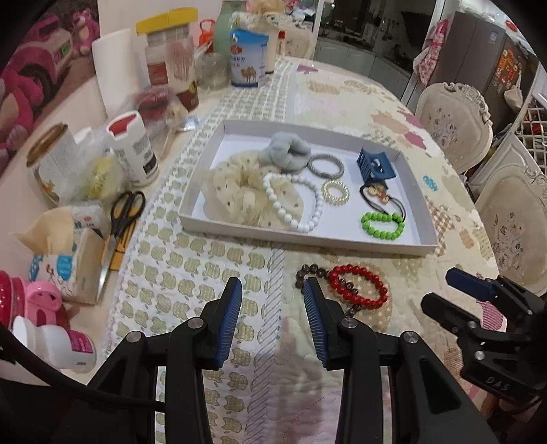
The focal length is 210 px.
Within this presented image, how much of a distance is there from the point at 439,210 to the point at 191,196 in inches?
16.47

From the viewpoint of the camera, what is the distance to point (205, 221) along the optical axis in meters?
0.212

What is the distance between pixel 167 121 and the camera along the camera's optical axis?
11.99 inches

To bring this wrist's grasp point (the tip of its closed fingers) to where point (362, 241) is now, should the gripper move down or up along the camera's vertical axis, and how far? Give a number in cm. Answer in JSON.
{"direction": "up", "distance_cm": 2.1}

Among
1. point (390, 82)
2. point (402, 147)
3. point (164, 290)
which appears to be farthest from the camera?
point (390, 82)

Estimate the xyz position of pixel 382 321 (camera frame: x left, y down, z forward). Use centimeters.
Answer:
(-12.5, 10.5, 20.2)

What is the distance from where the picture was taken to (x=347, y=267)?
0.742 feet

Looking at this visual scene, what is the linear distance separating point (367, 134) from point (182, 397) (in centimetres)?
50.0

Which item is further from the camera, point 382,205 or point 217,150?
point 217,150

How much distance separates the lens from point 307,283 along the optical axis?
0.381ft

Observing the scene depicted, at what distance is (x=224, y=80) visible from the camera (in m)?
0.462

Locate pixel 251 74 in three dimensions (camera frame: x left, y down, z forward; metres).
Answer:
(0.058, -0.408, 0.442)

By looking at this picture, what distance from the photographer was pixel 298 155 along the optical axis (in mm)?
291

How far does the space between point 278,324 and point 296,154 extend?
0.738 ft

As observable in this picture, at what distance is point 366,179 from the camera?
0.298 metres

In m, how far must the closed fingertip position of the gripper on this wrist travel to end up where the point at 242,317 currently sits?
0.090

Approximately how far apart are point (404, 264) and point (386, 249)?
47 millimetres

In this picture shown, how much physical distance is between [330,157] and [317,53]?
10.511 feet

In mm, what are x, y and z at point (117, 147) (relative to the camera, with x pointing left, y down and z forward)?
(204, -107, 202)

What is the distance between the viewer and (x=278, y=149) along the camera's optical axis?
0.250 metres

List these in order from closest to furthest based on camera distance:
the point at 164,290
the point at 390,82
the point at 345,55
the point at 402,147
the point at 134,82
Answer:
the point at 164,290 → the point at 134,82 → the point at 402,147 → the point at 390,82 → the point at 345,55

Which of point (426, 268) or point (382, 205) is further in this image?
point (382, 205)

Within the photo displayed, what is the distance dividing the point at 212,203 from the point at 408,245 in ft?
0.785

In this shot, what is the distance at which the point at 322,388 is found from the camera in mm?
162

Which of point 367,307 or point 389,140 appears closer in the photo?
point 367,307

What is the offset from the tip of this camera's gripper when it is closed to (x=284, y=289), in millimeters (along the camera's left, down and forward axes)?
(-12, 28, 85)

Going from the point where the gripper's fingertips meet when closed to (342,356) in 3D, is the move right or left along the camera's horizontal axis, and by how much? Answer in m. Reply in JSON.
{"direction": "right", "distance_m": 0.025}
